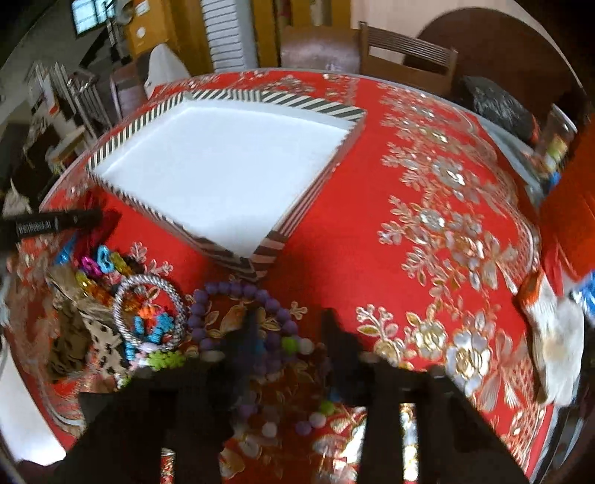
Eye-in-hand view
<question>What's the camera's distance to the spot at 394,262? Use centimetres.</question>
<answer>approx. 15.5 cm</answer>
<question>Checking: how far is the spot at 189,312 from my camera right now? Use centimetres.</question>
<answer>approx. 14.3 cm</answer>
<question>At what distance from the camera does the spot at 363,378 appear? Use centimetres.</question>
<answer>approx. 7.1 cm</answer>
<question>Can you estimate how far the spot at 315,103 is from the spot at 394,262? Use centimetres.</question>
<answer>approx. 21.5 cm</answer>
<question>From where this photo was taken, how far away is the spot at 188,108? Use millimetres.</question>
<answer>approx. 325 mm</answer>
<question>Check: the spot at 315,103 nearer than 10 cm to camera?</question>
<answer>nope</answer>
